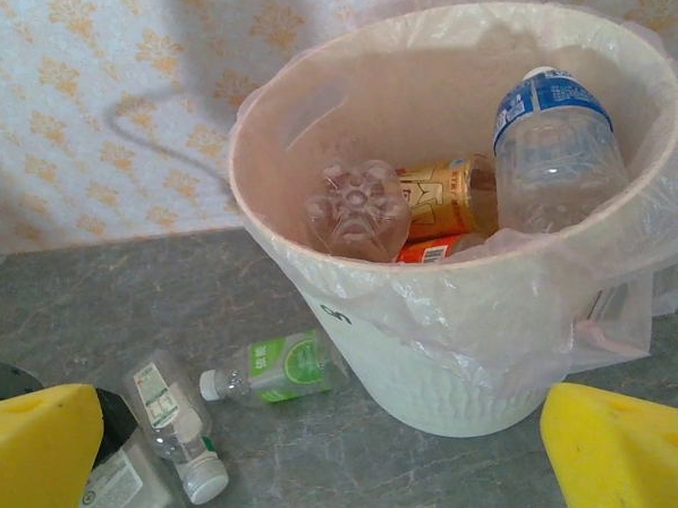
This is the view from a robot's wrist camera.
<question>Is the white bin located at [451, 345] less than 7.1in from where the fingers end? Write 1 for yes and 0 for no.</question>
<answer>1</answer>
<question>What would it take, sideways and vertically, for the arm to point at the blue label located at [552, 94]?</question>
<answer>The planar move that aligns the end effector with the blue label located at [552, 94] is 5.6in to the right and 1.3in up.</answer>
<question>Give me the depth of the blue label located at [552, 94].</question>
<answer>The camera is separated from the blue label located at [552, 94] by 10.6in.</answer>
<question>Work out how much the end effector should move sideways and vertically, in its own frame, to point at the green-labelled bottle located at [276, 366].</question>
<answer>The in-plane displacement from the gripper axis to the green-labelled bottle located at [276, 366] amounts to 1.8in to the left and 9.8in down.</answer>
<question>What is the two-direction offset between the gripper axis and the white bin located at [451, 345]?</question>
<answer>The alignment correction needed for the white bin located at [451, 345] in the end effector's frame is 2.4in to the right and 2.4in down.</answer>
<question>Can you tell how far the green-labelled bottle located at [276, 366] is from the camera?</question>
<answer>The green-labelled bottle located at [276, 366] lies at roughly 18.0in from the camera.</answer>
